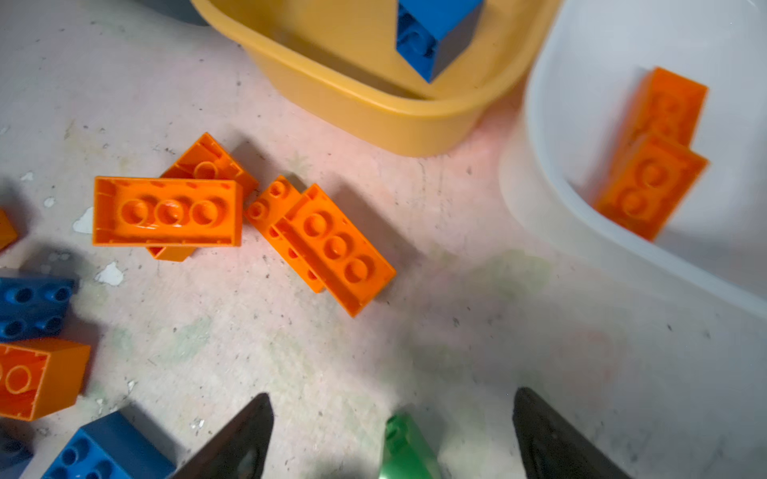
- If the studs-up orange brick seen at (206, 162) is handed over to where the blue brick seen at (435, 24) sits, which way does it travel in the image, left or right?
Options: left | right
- right
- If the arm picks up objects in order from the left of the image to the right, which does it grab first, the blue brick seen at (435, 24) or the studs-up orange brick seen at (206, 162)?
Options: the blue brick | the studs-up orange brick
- the studs-up orange brick
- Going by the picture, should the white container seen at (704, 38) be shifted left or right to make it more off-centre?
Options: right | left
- right
